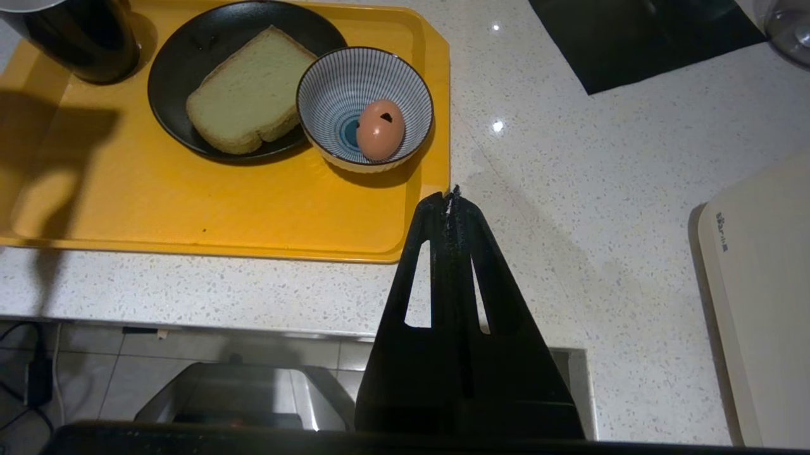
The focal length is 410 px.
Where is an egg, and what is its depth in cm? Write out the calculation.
Location: (381, 128)
Edges: (380, 100), (380, 160)
Size in the image = 160 − 100 = 60 px
True size ≈ 5.3 cm
Depth = focal length × true size / size in the image = 410 × 5.3 / 60 = 36.2 cm
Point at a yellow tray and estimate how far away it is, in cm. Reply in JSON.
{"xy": [108, 188], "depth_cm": 38.1}
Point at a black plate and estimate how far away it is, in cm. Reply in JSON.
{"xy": [218, 32], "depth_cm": 43.5}
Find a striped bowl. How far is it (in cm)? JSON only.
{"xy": [355, 76], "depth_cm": 36.9}
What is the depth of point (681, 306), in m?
0.368
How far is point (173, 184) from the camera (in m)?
0.384
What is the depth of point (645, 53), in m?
0.476
